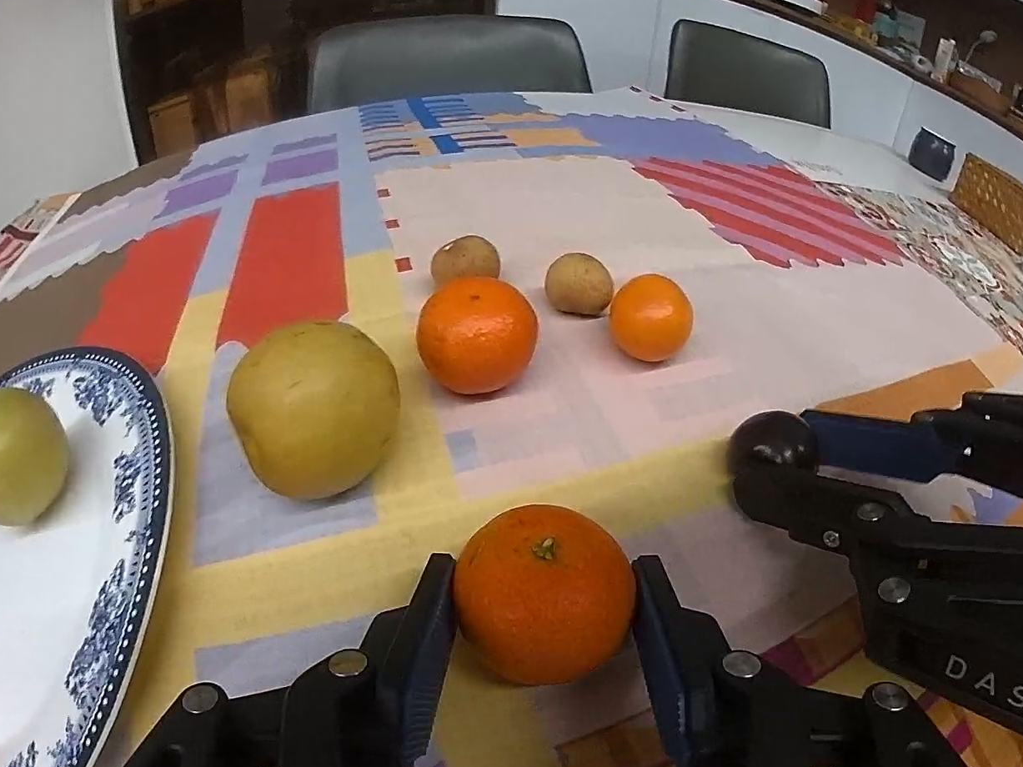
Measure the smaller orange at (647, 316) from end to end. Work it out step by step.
True span: about 3.1 cm
Endpoints: (621, 287), (679, 351)
Span in pixels = sqrt((679 - 621)^2 + (351 - 287)^2) = 86 px
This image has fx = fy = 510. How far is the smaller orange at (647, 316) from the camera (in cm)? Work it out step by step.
Distance = focal length * true span / span in pixels = 510 * 3.1 / 86 = 18.4 cm
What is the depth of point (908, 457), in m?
0.129
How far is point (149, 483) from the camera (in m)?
0.121
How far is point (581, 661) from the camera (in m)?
0.094
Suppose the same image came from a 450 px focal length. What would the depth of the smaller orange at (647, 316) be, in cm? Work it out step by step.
Distance = focal length * true span / span in pixels = 450 * 3.1 / 86 = 16.2 cm
